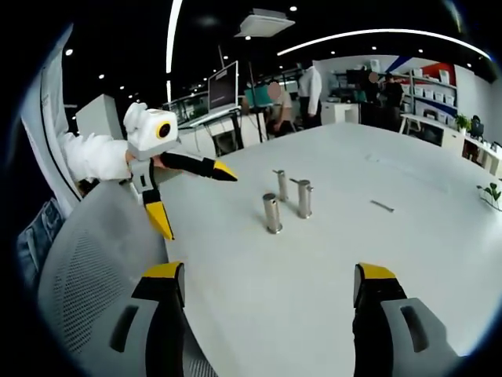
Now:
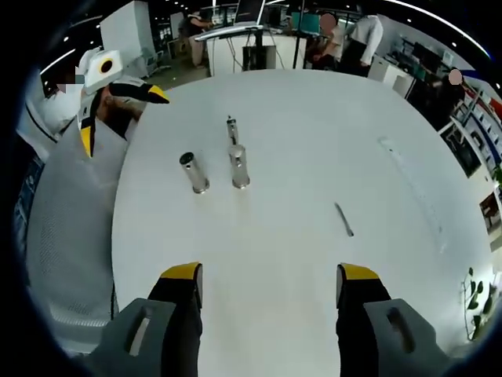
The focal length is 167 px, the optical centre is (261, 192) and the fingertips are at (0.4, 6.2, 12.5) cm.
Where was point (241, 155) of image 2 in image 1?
[308, 186]
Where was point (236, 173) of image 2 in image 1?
[302, 206]
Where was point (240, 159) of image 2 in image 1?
[308, 190]
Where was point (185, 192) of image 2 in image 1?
[264, 235]
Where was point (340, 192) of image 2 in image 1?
[369, 192]
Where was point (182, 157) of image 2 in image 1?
[264, 196]
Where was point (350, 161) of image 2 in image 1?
[360, 176]
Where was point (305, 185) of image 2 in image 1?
[347, 199]
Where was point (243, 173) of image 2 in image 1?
[306, 204]
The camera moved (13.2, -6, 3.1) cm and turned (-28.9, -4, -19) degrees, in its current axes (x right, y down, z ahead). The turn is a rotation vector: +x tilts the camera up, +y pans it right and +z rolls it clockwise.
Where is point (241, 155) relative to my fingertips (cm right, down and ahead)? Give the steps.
Match in image 1: (308, 186)
Lens distortion: small
With the camera's turn undone = (308, 186) rotated by (28.9, 4, 19) degrees = (343, 114)
Disparity in x = 343 - 241 = 102 px
Pixels from centre = 343 - 261 = 82 px
Depth = (focal length × move right - pixels from centre × move ahead) / disparity = (167 × 13.2 - 82 × 3.1) / 102 = (2204.4 - 254.2) / 102 = 1950.2 / 102 = 19.1 cm
Right of the camera = (x - centre x) × depth / focal length = (241 - 261) × 19.1 / 167 = -2.3 cm
Down from the camera = (y - centre y) × depth / focal length = (155 - 192) × 19.1 / 167 = -4.2 cm
Offset = (right, down, depth) - fingertips = (-2.3, -4.2, 19.1) - (0.4, 6.2, 12.5) = (-2.7, -10.4, 6.6) cm
Would the fingertips close on that exact spot? no
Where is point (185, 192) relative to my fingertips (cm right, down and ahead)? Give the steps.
Match in image 1: (264, 235)
Lens distortion: small
With the camera's turn undone = (264, 235) rotated by (28.9, 4, 19) degrees = (276, 151)
Disparity in x = 276 - 185 = 91 px
Pixels from centre = 276 - 261 = 15 px
Depth = (focal length × move right - pixels from centre × move ahead) / disparity = (167 × 13.2 - 15 × 3.1) / 91 = (2204.4 - 46.5) / 91 = 2157.9 / 91 = 23.7 cm
Right of the camera ≈ -11.6 cm
Down from the camera ≈ 0.0 cm
Offset = (right, down, depth) - fingertips = (-11.6, 0.0, 23.7) - (0.4, 6.2, 12.5) = (-12.0, -6.2, 11.2) cm
Would the fingertips close on that exact spot? no
